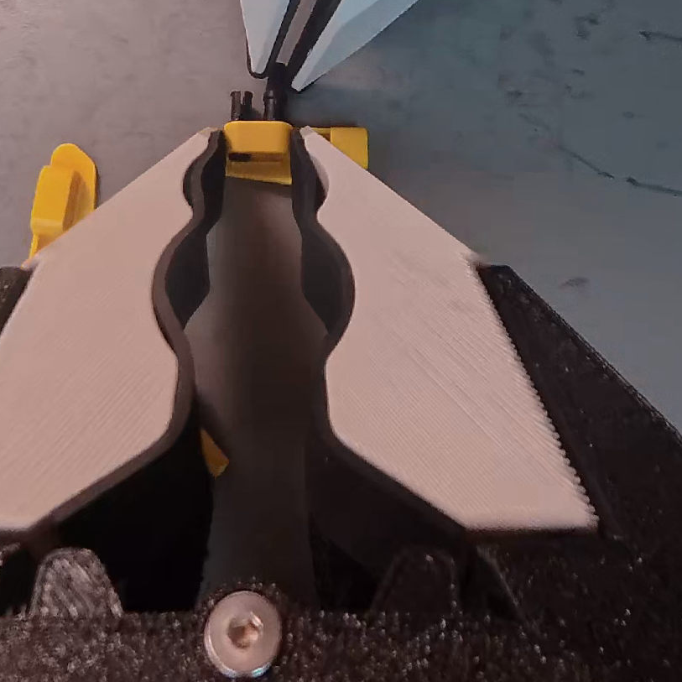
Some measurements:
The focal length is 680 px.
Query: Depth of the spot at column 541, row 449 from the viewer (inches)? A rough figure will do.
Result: approx. 3 in
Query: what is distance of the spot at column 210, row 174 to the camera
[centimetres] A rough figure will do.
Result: approx. 12 cm
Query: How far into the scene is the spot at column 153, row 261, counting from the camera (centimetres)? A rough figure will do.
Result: approx. 9 cm
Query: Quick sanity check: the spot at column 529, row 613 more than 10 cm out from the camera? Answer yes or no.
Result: no
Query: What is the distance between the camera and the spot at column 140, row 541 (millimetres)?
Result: approx. 75 mm
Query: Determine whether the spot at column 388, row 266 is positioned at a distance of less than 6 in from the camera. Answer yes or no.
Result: yes
